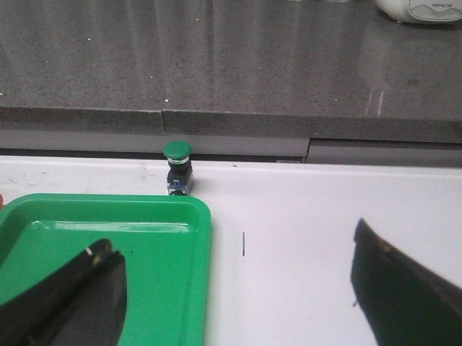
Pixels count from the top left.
Am I, at my fingertips, closer than 250 millimeters to the green button? True or false? Answer: False.
